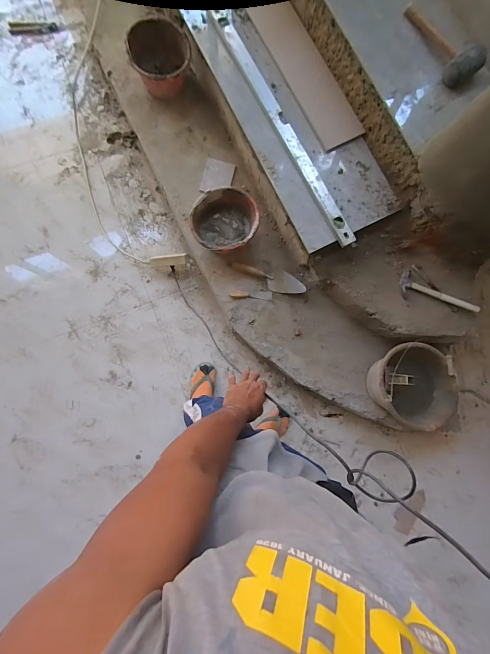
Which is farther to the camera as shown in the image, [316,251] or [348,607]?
[316,251]

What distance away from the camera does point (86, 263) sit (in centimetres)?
138.7

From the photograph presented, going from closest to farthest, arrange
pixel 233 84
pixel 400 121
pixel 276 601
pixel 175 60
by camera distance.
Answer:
1. pixel 276 601
2. pixel 400 121
3. pixel 233 84
4. pixel 175 60

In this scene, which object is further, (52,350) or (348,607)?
(52,350)

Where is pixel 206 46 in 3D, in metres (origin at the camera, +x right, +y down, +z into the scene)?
(-0.137, -0.990, 1.117)

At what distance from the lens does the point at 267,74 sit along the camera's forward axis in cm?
111.5

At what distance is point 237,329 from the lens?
49.32 inches

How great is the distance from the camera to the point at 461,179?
2.803 feet

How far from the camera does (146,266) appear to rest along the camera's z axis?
1398mm

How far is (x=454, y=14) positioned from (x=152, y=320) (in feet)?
4.819

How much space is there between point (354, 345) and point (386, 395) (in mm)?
261

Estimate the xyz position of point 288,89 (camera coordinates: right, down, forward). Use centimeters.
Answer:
(15.0, -82.8, 110.7)

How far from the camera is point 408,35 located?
958 millimetres

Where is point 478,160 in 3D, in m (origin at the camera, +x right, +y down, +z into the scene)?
(0.579, -0.414, 0.787)

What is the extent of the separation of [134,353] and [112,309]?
0.721 ft

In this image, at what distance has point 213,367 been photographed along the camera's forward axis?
1.376 m

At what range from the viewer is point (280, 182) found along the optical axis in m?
1.081

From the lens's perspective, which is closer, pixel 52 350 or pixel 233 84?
pixel 233 84

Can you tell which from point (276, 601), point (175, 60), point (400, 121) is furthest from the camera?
point (175, 60)

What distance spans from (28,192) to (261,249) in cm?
104.6

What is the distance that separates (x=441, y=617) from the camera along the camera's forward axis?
9.38 inches

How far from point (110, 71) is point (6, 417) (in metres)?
1.491

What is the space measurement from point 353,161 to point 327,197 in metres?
0.175
